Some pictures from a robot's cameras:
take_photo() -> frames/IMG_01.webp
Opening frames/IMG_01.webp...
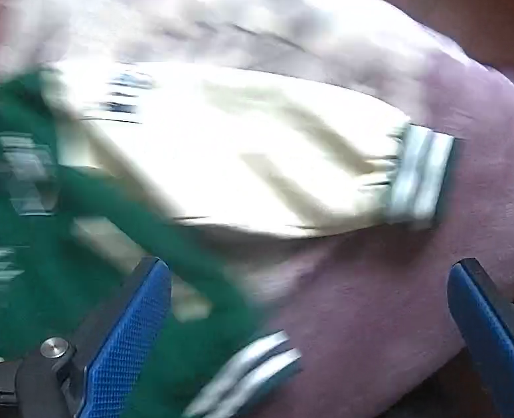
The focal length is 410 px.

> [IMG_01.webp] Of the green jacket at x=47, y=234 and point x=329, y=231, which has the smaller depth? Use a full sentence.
Of the green jacket at x=47, y=234 and point x=329, y=231, the one in front from the camera's view is point x=329, y=231.
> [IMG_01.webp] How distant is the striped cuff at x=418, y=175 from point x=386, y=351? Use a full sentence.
As the crow flies, point x=386, y=351 to the striped cuff at x=418, y=175 is 19.5 cm.
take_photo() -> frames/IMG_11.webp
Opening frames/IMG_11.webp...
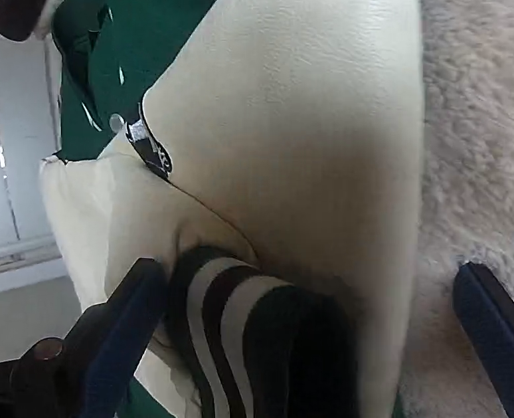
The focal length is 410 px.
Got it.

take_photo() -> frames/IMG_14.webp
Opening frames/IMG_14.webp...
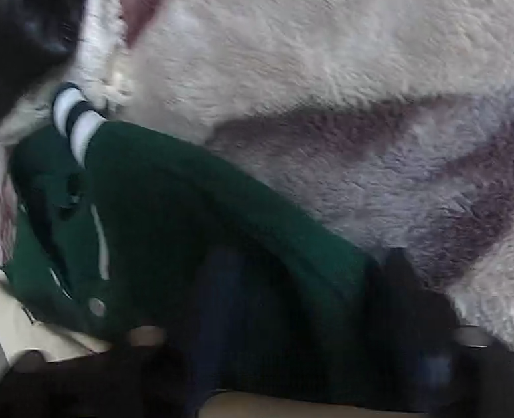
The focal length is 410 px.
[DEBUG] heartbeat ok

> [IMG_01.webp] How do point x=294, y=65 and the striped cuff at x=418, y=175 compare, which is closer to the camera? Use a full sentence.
Of point x=294, y=65 and the striped cuff at x=418, y=175, nearest the camera position is the striped cuff at x=418, y=175.
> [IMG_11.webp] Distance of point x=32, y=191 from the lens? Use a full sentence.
The estimated depth of point x=32, y=191 from the camera is 153.2 cm.
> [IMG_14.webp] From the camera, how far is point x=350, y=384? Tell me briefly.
The camera is separated from point x=350, y=384 by 10.8 cm.
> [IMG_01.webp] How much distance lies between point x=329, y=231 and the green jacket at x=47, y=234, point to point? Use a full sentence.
The segment joining point x=329, y=231 and the green jacket at x=47, y=234 has a length of 38.0 cm.
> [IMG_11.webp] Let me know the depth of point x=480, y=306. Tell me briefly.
The scene depth at point x=480, y=306 is 8.4 cm.
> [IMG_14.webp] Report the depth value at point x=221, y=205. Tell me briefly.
Measured from the camera, point x=221, y=205 is 12.9 cm away.
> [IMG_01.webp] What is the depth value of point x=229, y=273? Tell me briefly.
The camera's distance to point x=229, y=273 comes out to 44.5 cm.
